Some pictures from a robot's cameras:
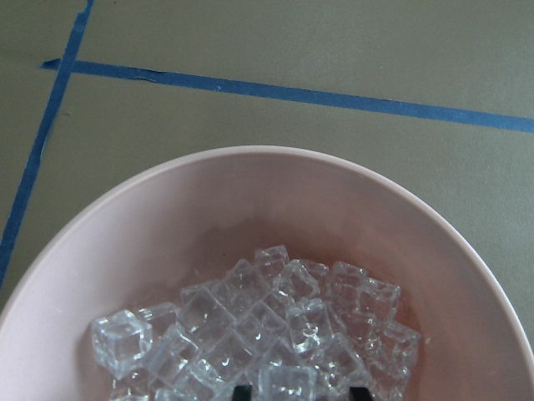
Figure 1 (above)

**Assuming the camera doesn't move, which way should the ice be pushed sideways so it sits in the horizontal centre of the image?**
right

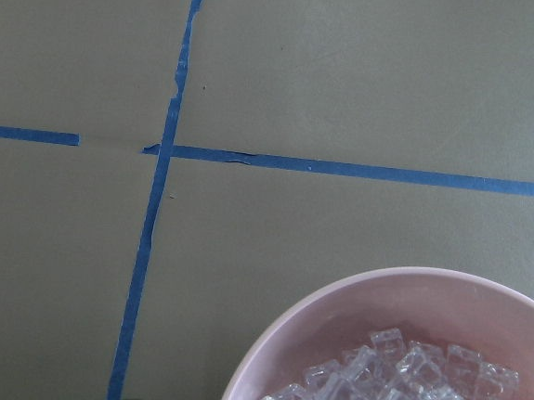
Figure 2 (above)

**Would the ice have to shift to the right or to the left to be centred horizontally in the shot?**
left

